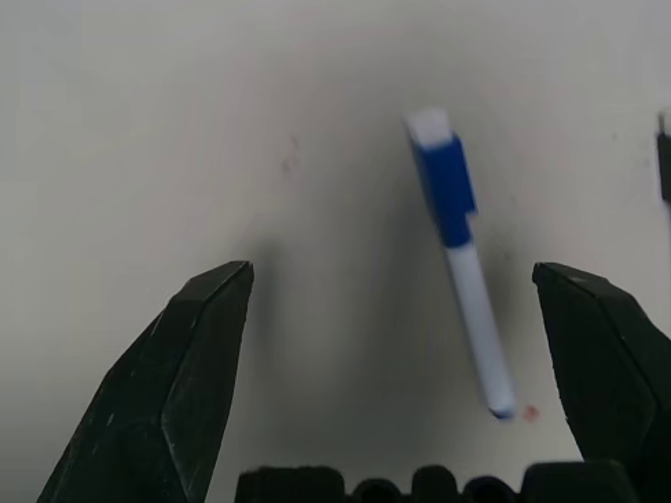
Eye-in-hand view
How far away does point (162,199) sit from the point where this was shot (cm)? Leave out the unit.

14.7

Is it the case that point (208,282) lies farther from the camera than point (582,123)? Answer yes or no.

no

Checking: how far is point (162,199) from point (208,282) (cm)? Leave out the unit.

4.8

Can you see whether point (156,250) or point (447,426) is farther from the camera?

point (447,426)

